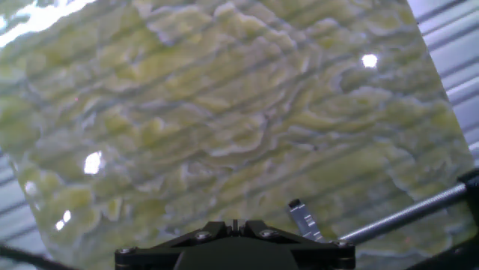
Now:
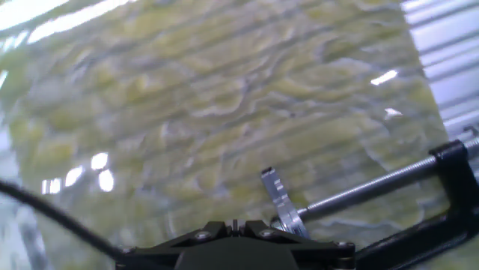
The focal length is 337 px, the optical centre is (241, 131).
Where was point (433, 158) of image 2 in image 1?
[463, 186]
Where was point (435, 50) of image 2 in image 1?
[456, 73]
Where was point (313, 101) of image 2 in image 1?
[336, 133]
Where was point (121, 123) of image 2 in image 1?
[138, 169]
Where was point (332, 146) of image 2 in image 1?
[358, 177]
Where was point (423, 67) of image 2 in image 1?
[445, 90]
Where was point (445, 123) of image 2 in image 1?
[470, 146]
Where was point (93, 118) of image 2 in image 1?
[109, 166]
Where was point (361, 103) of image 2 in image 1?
[385, 132]
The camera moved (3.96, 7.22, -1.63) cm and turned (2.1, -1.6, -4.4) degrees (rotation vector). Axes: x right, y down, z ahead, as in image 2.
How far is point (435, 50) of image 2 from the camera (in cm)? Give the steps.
Same point in image 1: (456, 73)
Lens distortion: small
Without the rotation = (456, 73) rotated by (-2.1, 1.6, 4.4) degrees = (472, 102)
Shift in y = 102 − 50 = 52 px
Pixels from centre = 102 − 131 = -29 px
Depth = (focal length × move down − pixels from centre × move ahead) / shift = (337 × 7.22 − (-29) × (-1.63)) / 52 = (2433.14 − 47.27) / 52 = 2385.87 / 52 = 45.9 cm
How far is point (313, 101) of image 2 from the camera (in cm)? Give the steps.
Same point in image 1: (336, 133)
Lens distortion: small
Without the rotation = (336, 133) rotated by (-2.1, 1.6, 4.4) degrees = (345, 153)
Shift in y = 153 − 101 = 52 px
Pixels from centre = 153 − 131 = 22 px
Depth = (focal length × move down − pixels from centre × move ahead) / shift = (337 × 7.22 − 22 × (-1.63)) / 52 = (2433.14 − (-35.86)) / 52 = 2469 / 52 = 47.5 cm
